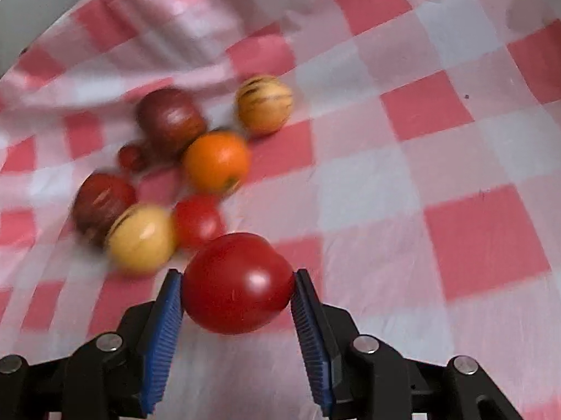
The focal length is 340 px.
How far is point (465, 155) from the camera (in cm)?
16.4
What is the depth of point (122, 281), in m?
0.235
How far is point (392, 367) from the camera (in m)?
0.066
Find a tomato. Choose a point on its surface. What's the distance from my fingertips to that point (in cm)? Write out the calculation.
Where the fingertips would meet: pixel (240, 289), depth ≈ 12.9 cm
Tomato: pixel (237, 283), depth ≈ 10.8 cm
Forward = object depth - fingertip depth = 10.8 - 12.9 = -2.1 cm
Right of the fingertips ≈ -0.1 cm
Down from the fingertips ≈ -0.8 cm
Distance = √(forward² + right² + down²) = √((-2.1)² + (-0.1)² + (-0.8)²) = 2.2 cm
